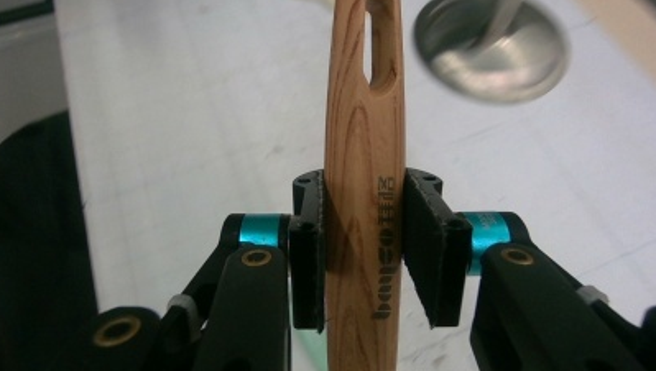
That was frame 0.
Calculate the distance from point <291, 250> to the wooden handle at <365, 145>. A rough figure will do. The distance separating point <291, 250> and the wooden handle at <365, 145> is roughly 3 centimetres.
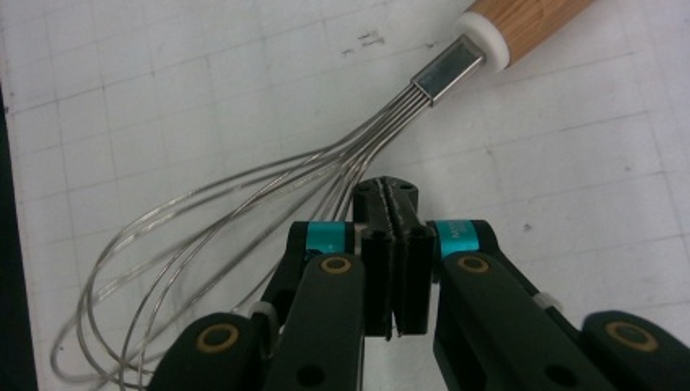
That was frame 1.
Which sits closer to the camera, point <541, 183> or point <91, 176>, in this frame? From the camera's viewpoint, the closer of point <541, 183> and point <91, 176> is point <541, 183>.
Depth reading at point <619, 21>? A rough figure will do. The distance between the lens and point <619, 21> is 11 centimetres.
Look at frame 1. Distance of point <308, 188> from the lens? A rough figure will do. The depth of point <308, 188> is 12 centimetres.
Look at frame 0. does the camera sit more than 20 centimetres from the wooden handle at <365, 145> No
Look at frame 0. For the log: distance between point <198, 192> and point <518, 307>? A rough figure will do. A string stretched from point <198, 192> to point <518, 307> would measure 27 centimetres.
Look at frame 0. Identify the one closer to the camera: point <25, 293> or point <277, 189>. Of the two, point <25, 293> and point <277, 189>, the one nearest the camera is point <277, 189>.
